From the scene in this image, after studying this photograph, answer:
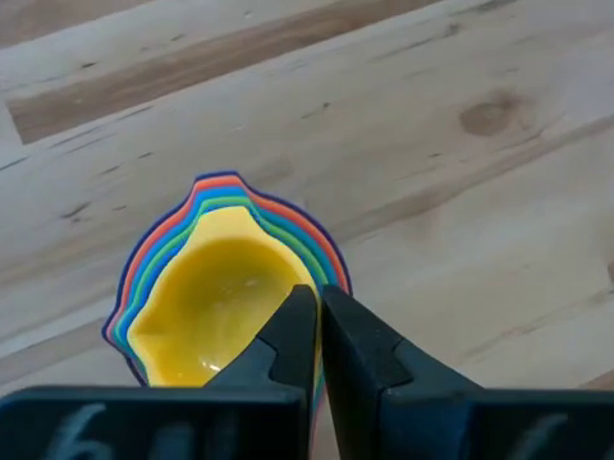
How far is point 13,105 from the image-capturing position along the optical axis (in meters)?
0.183

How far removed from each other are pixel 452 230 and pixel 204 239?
0.145m

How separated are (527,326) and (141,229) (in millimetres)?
208

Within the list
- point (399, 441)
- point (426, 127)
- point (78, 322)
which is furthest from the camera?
point (426, 127)

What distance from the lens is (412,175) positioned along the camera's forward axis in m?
0.217

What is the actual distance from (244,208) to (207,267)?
2.1cm

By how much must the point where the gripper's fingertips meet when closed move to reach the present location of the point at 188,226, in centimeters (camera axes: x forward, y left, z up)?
(2.4, 4.3, 2.1)

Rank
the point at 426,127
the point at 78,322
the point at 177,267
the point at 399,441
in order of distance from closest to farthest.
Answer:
the point at 399,441 < the point at 177,267 < the point at 78,322 < the point at 426,127

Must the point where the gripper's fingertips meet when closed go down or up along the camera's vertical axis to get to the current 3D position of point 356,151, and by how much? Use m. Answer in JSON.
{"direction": "up", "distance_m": 0.060}

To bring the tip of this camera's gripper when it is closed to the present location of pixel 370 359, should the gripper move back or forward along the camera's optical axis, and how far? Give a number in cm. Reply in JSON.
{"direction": "back", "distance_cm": 4.2}

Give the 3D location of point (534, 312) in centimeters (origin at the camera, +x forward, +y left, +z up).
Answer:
(23.0, -12.2, -4.5)

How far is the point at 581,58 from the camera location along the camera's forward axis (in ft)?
0.767

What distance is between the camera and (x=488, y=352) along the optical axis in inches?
8.87

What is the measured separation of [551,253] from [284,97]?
0.545ft

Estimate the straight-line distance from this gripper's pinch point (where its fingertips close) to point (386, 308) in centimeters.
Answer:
11.3

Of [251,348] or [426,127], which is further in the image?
[426,127]

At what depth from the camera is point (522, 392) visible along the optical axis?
0.123ft

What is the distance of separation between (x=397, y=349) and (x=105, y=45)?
0.195 meters

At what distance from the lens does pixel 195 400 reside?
0.113 ft

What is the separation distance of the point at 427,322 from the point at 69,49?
0.221 metres

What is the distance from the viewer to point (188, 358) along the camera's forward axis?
0.416ft

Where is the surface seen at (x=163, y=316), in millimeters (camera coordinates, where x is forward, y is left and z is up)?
(125, 45, -27)

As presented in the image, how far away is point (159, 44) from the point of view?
0.637ft

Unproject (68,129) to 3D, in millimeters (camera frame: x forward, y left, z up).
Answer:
(187, 112, 47)

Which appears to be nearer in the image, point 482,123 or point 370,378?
point 370,378

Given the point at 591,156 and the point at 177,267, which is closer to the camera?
the point at 177,267

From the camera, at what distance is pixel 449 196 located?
221 millimetres
